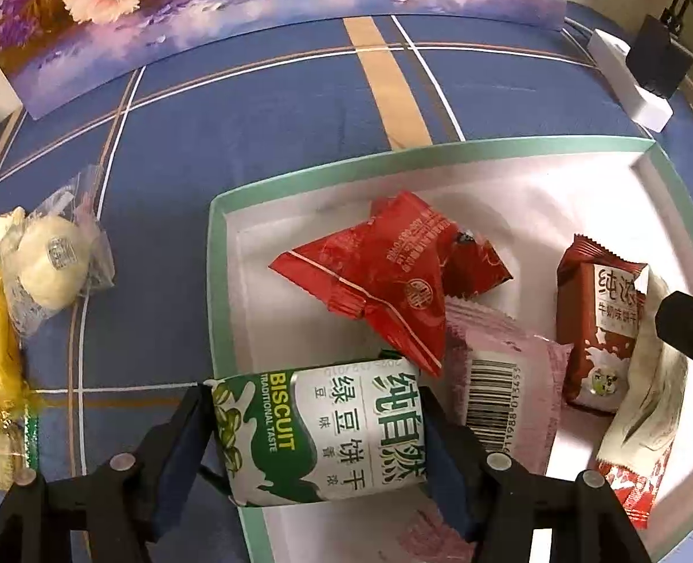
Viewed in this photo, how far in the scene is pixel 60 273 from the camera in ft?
0.454

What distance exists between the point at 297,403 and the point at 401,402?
1.10 inches

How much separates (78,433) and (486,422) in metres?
0.199

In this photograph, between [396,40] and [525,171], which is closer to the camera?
[525,171]

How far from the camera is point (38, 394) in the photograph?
0.145m

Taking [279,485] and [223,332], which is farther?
[223,332]

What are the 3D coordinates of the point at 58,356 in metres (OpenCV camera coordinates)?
(-0.170, 0.043, 0.153)

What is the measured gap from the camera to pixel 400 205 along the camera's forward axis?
11.6 centimetres

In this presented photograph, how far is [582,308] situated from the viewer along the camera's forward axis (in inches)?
4.96

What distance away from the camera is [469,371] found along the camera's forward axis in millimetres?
108

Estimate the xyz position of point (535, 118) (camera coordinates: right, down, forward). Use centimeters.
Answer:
(13.2, -11.2, 19.9)

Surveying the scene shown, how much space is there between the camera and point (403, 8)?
0.244 metres

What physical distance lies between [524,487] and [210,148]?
0.225m

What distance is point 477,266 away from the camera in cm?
12.6

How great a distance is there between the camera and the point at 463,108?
0.660 feet

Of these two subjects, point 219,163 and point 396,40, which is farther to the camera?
point 396,40

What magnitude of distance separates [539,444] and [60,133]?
1.333ft

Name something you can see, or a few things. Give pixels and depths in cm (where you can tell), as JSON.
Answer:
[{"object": "white tray", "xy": [424, 152], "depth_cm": 15.4}, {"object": "brown-red biscuit packet", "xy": [602, 332], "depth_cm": 12.0}, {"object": "round white pastry", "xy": [51, 264], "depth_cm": 13.5}, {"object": "white packet", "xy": [650, 395]}, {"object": "pink packet", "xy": [498, 384], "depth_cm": 10.5}, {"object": "green-and-white biscuit packet", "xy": [327, 430], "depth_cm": 8.6}]
